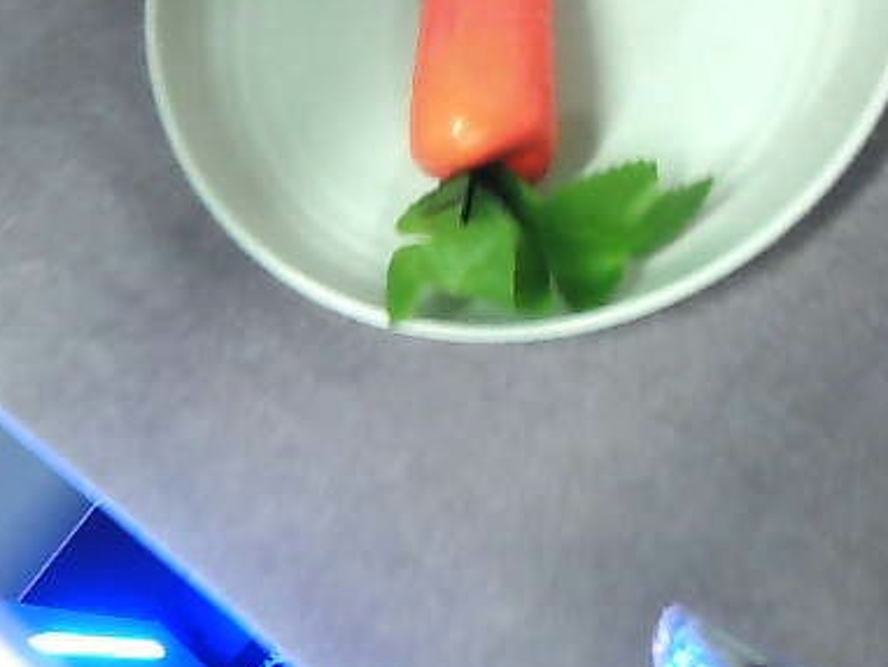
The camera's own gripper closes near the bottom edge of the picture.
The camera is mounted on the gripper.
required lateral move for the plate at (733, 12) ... right
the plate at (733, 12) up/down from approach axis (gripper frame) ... up: 8 cm
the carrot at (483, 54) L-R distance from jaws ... right: 4 cm
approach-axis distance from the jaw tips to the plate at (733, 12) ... 19 cm
